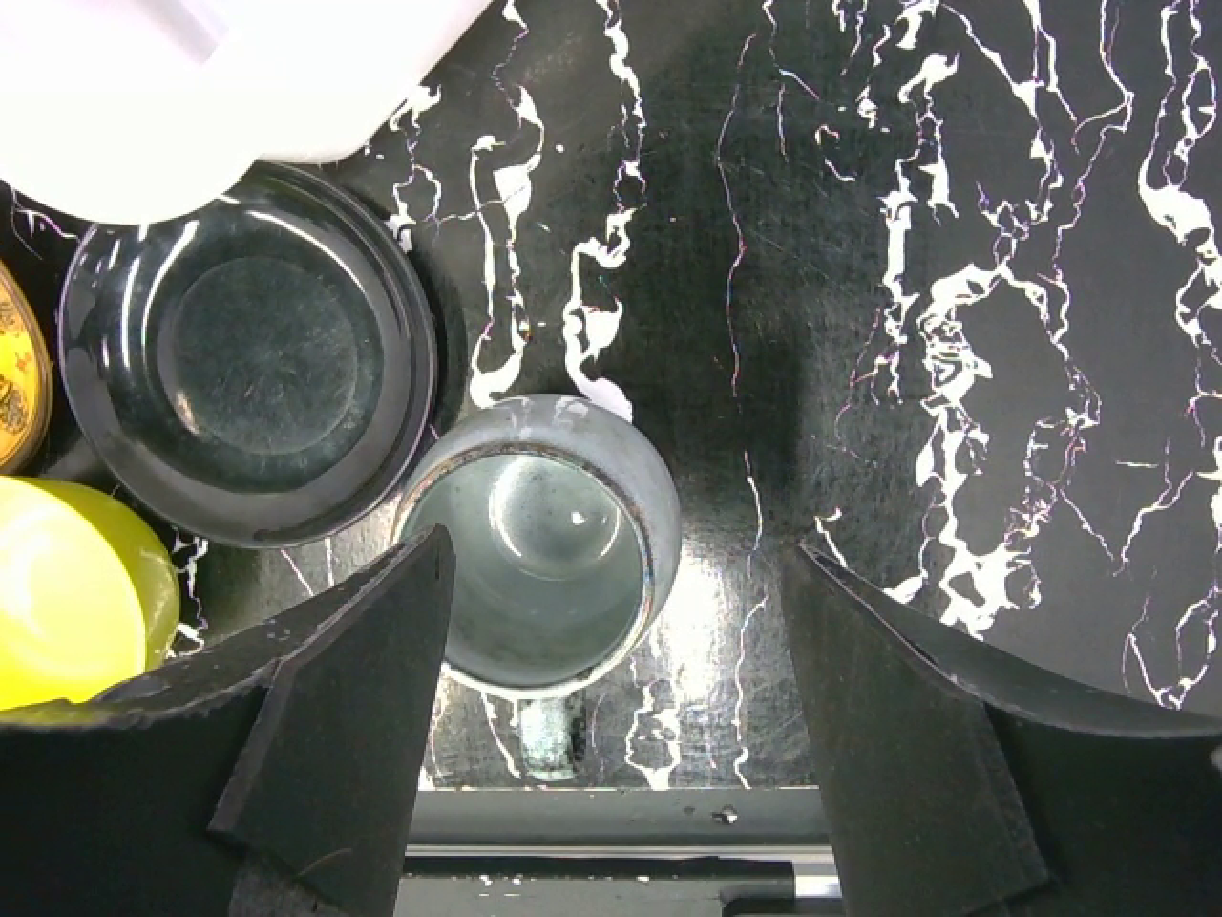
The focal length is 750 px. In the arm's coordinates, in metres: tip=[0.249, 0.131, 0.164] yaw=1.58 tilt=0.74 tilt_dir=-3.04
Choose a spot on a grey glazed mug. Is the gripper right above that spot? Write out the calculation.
Grey glazed mug: at (554, 495)
Where the gripper would land: (633, 502)
Gap right in the picture ≈ -0.038 m
Gap up in the picture ≈ -0.013 m
Picture right, in the arm's axes = (cos(yaw), sin(yaw)) = (cos(1.58), sin(1.58)) = (-0.009, 1.000)
Picture up, in the arm's axes = (-sin(yaw), cos(yaw)) = (-1.000, -0.009)
Move = gap right * picture right + gap up * picture up = -0.038 * (-0.009, 1.000) + (-0.013) * (-1.000, -0.009) = (0.013, -0.038) m
Target = tip + move = (0.249, 0.131) + (0.013, -0.038) = (0.262, 0.093) m
Length of the move = sqrt(0.013^2 + (-0.038)^2) = 0.040 m
Lined up (within 0.02 m)? 0.040 >= 0.02, so no
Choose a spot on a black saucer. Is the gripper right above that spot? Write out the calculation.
Black saucer: at (249, 352)
Where the gripper would land: (633, 502)
Gap right in the picture ≈ -0.162 m
Gap up in the picture ≈ 0.046 m
Picture right, in the arm's axes = (cos(yaw), sin(yaw)) = (cos(1.58), sin(1.58)) = (-0.009, 1.000)
Picture up, in the arm's axes = (-sin(yaw), cos(yaw)) = (-1.000, -0.009)
Move = gap right * picture right + gap up * picture up = -0.162 * (-0.009, 1.000) + 0.046 * (-1.000, -0.009) = (-0.045, -0.162) m
Target = tip + move = (0.249, 0.131) + (-0.045, -0.162) = (0.204, -0.031) m
Length of the move = sqrt((-0.045)^2 + (-0.162)^2) = 0.168 m
Lined up (within 0.02 m)? 0.168 >= 0.02, so no
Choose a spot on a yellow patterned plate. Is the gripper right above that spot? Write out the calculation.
Yellow patterned plate: at (23, 352)
Where the gripper would land: (633, 502)
Gap right in the picture ≈ -0.247 m
Gap up in the picture ≈ 0.047 m
Picture right, in the arm's axes = (cos(yaw), sin(yaw)) = (cos(1.58), sin(1.58)) = (-0.009, 1.000)
Picture up, in the arm's axes = (-sin(yaw), cos(yaw)) = (-1.000, -0.009)
Move = gap right * picture right + gap up * picture up = -0.247 * (-0.009, 1.000) + 0.047 * (-1.000, -0.009) = (-0.045, -0.247) m
Target = tip + move = (0.249, 0.131) + (-0.045, -0.247) = (0.204, -0.116) m
Length of the move = sqrt((-0.045)^2 + (-0.247)^2) = 0.251 m
Lined up (within 0.02 m)? 0.251 >= 0.02, so no
